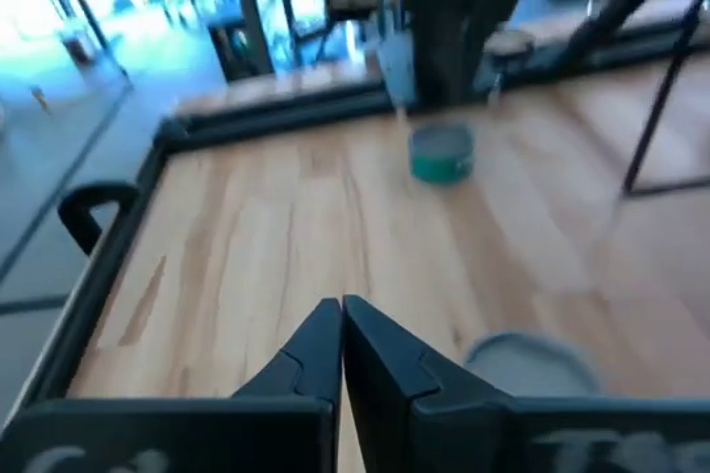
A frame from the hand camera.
From the image, the width of the green-labelled can is estimated at 6 cm.
